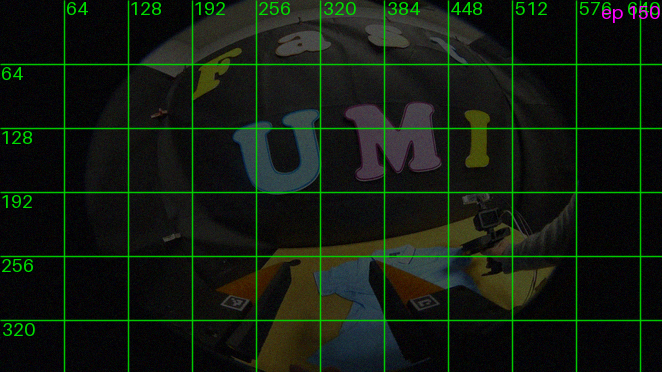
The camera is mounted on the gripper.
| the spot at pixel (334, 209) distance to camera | 62.4cm |
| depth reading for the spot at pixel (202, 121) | 51.8cm |
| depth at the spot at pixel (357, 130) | 53.3cm |
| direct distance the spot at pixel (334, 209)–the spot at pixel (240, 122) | 53.9cm |
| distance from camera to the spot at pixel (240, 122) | 52.6cm |
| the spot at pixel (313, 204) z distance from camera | 61.5cm |
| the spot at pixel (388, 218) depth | 63.1cm |
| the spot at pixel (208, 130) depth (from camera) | 53.0cm |
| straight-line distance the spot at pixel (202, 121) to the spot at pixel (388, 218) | 94.0cm |
